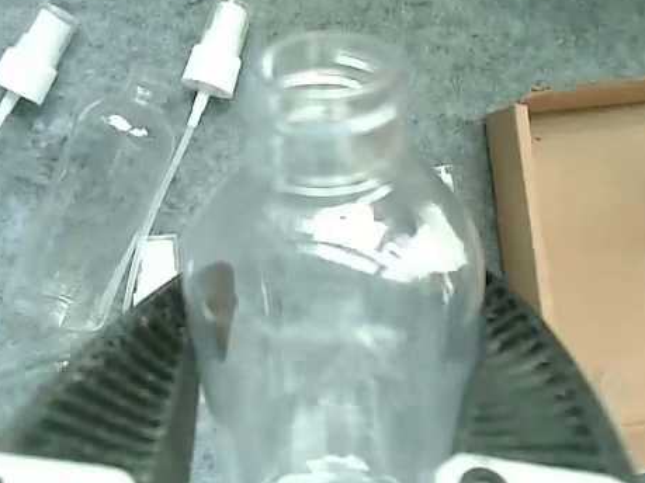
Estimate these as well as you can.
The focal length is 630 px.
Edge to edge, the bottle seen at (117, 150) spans 4.3cm.
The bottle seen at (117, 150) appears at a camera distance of 28.4cm.
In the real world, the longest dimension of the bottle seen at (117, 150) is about 11.5cm.
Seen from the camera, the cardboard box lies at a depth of 29.2cm.
